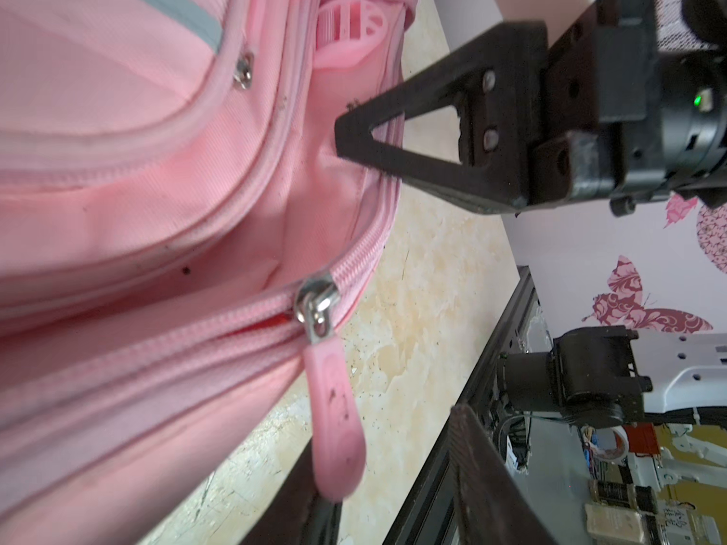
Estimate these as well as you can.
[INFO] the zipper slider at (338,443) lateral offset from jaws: Left 0.012 m
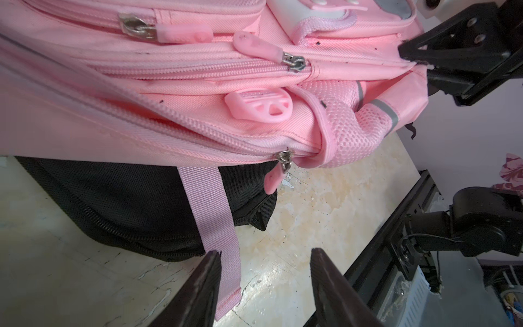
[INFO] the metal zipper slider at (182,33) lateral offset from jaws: Left 0.042 m
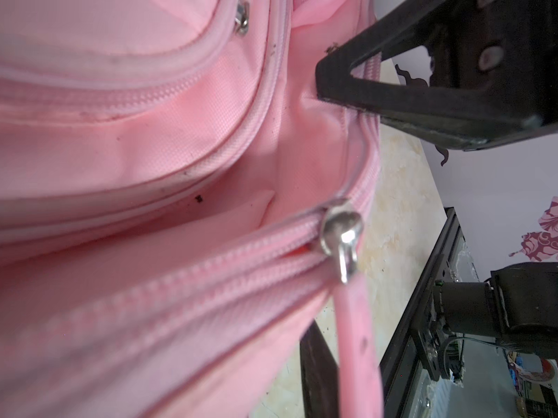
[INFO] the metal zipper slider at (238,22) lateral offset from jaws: Left 0.014 m
